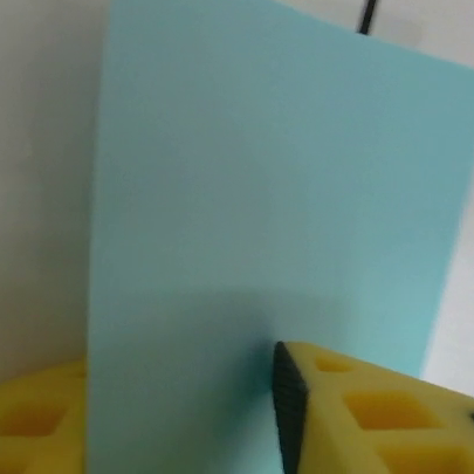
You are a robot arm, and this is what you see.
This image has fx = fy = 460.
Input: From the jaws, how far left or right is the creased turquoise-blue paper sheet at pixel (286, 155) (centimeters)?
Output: Maybe 1.8 cm right.
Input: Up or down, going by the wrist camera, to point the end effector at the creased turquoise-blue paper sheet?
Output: Should be up.
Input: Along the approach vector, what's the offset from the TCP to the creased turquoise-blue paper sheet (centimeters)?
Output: I'd say 2.6 cm.
